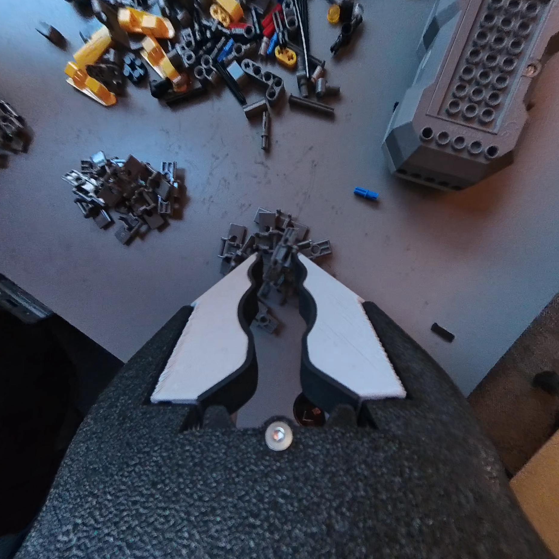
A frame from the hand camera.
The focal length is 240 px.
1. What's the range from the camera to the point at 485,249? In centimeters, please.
about 15.9 centimeters
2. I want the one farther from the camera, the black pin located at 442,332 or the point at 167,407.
the black pin located at 442,332
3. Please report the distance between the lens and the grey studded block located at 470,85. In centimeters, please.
about 12.1 centimeters
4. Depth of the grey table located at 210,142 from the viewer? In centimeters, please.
about 17.7 centimeters
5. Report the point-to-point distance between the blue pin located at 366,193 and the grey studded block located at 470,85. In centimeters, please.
about 6.8 centimeters
